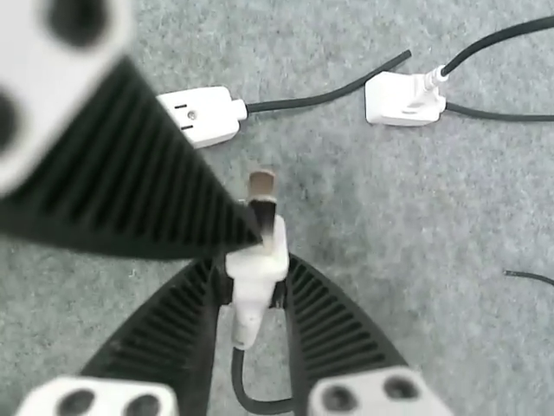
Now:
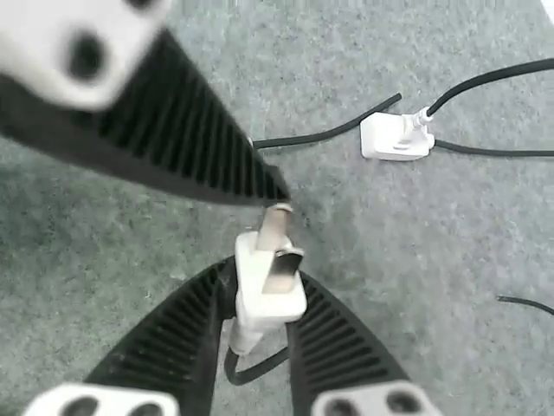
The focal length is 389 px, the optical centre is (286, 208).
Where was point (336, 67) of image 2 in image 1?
[339, 19]
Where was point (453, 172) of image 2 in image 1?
[463, 139]
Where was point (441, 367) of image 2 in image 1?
[443, 344]
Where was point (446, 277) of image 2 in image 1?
[452, 251]
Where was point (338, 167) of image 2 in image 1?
[340, 133]
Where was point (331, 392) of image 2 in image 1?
on the gripper
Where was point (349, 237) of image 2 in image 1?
[350, 210]
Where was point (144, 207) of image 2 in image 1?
hidden
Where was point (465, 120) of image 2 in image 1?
[479, 81]
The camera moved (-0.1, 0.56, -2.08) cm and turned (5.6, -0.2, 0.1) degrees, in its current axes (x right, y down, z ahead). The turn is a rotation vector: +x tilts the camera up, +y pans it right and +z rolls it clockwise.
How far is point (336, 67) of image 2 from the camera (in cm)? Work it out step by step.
Same point in image 1: (339, 19)
Lens distortion: small
With the camera's turn undone = (339, 19) rotated by (-5.6, 0.2, -0.1) degrees = (338, 64)
Parallax in y = 64 - 67 = -3 px, too small to triangulate
Depth by eye ~ 30.6 cm
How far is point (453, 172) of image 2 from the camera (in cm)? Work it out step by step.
Same point in image 1: (463, 139)
Lens distortion: small
With the camera's turn undone = (463, 139) rotated by (-5.6, 0.2, -0.1) degrees = (462, 177)
Parallax in x = 462 - 453 = 9 px, too small to triangulate
Depth by eye ~ 32.0 cm
